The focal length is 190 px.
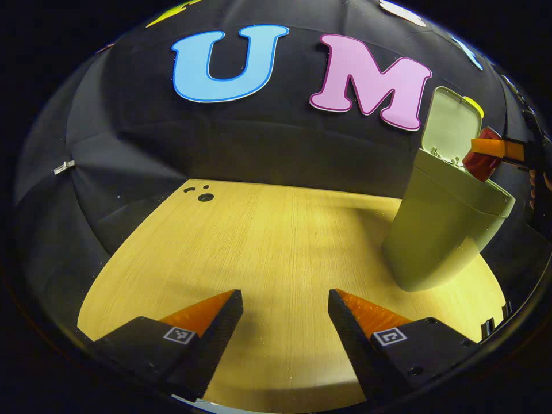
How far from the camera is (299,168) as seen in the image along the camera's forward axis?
1.897 feet

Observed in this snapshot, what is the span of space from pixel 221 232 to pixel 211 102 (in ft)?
1.348

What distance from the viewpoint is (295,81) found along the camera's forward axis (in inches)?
14.92

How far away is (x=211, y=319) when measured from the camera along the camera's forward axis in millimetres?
93

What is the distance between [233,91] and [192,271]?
0.511 meters

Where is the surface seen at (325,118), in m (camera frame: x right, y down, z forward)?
(0.136, -0.282, 0.445)

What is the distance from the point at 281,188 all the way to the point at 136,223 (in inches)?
24.50

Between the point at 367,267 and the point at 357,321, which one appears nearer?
the point at 357,321

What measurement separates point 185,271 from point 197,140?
44.0 cm

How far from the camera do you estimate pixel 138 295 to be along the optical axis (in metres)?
0.236

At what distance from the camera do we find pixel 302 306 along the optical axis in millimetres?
273

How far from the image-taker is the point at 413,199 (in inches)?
11.48

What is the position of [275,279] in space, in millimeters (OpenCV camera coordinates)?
(-3, 157, 325)

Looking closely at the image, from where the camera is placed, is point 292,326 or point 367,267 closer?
point 292,326

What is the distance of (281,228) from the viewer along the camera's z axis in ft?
1.526

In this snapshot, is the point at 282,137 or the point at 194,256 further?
the point at 282,137

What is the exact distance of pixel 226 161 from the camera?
579 millimetres

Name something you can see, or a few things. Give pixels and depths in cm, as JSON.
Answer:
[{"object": "tabletop", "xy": [259, 241], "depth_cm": 41.7}]
